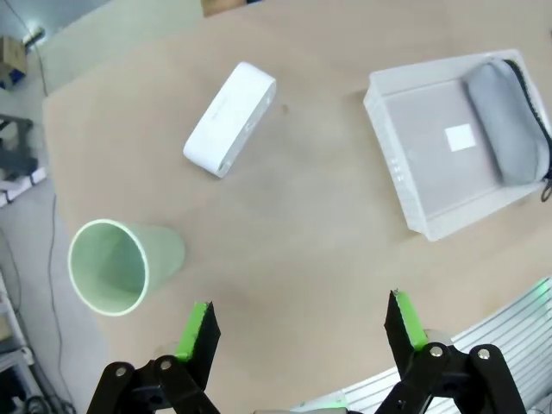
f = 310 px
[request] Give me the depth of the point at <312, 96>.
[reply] 0.409 m.
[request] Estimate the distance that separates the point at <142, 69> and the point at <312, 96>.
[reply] 0.258 m.
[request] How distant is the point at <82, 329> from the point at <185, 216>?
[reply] 1.374 m.
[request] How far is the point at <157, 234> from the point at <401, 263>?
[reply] 0.324 m.
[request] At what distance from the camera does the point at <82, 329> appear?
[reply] 1.297 m.
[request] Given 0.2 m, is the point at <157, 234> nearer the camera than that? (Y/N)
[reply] N.
